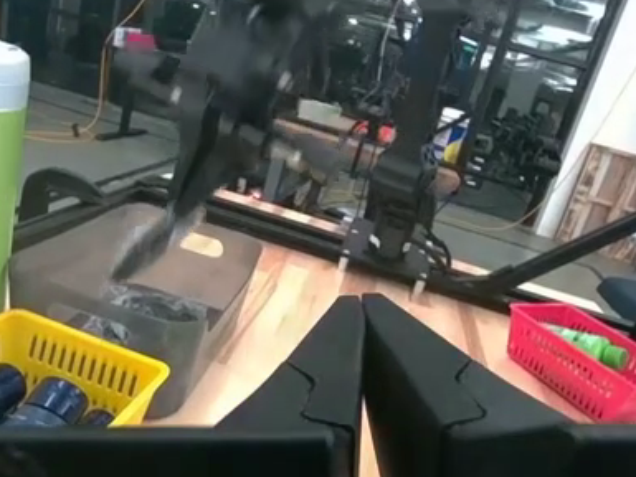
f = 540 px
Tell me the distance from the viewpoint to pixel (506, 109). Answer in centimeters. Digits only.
422.3

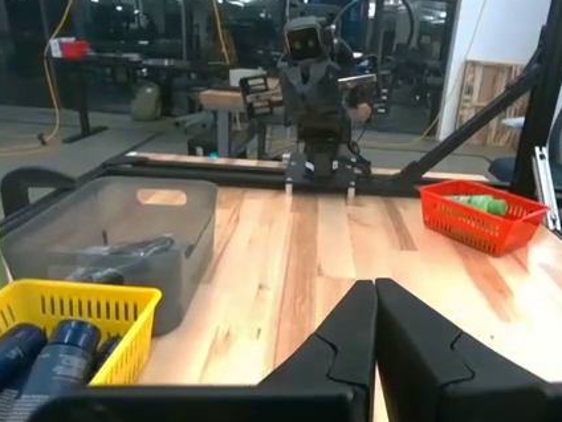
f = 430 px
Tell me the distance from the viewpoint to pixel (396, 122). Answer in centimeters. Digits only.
427.5

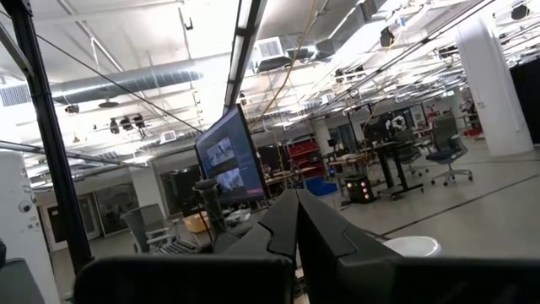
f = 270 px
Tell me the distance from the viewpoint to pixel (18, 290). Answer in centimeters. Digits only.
150.8

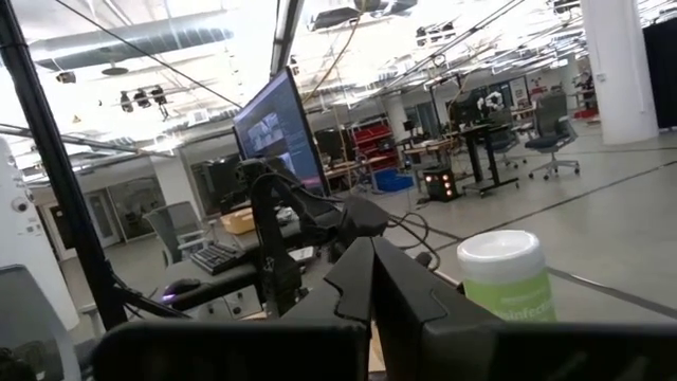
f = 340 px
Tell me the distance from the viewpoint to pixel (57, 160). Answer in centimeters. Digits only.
70.9

